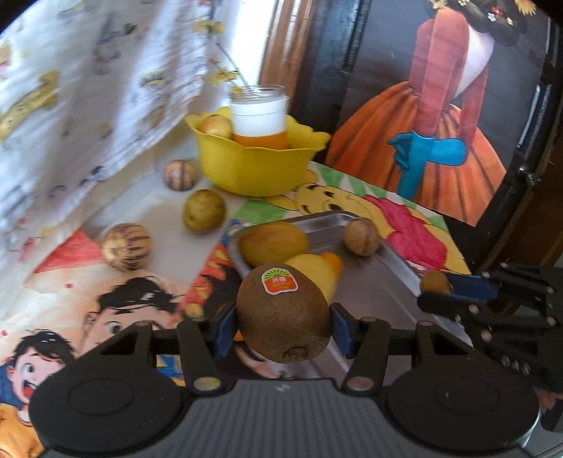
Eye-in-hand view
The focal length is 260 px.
Depth ordering question: the spot at (x=100, y=262) in front of the spot at (x=241, y=211) relative to the camera? Answer yes or no.
=> Yes
Depth comparison between the spot at (x=245, y=242) and the spot at (x=482, y=230): which is farther?
=> The spot at (x=482, y=230)
how far away is the spot at (x=428, y=151) from the camera in this shot
(Unit: cm)
=> 65.2 cm
Report the depth value at the spot at (x=92, y=240). (Unit: cm)
=> 24.9 cm
